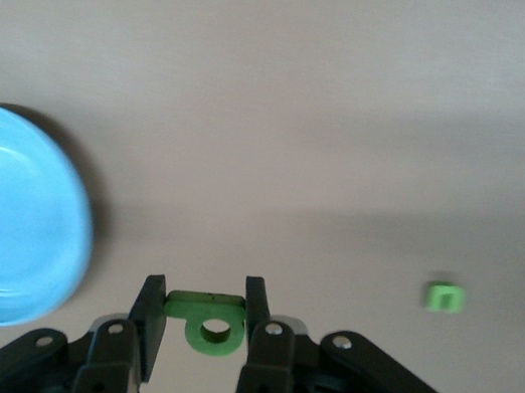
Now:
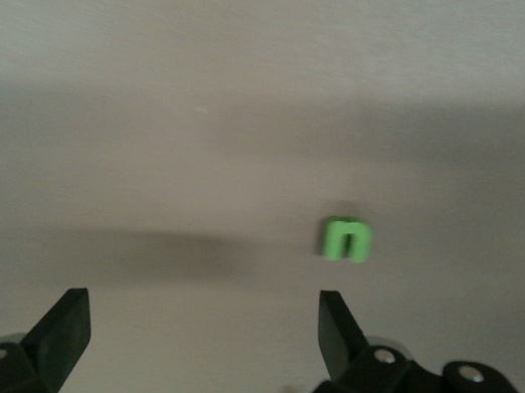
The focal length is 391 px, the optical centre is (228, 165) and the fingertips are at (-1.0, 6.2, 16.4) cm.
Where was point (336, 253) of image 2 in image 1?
[438, 306]
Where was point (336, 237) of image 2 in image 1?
[438, 295]
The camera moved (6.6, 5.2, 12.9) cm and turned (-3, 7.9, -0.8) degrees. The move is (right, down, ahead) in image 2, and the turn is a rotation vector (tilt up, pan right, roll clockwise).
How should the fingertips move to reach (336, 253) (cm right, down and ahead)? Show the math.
Match in image 1: (438, 306)
Lens distortion: small, but the parallax is too slight for a reliable depth
Depth ≈ 21.4 cm
Right of the camera = (x - centre x) * depth / focal length = (336 - 228) * 21.4 / 391 = 5.9 cm
Down from the camera = (y - centre y) * depth / focal length = (253 - 165) * 21.4 / 391 = 4.8 cm
Offset = (right, down, depth) - fingertips = (5.9, 4.8, 21.4) - (-1.0, 6.2, 16.4) = (6.9, -1.4, 5.0) cm
Is that point where the fingertips would close? no
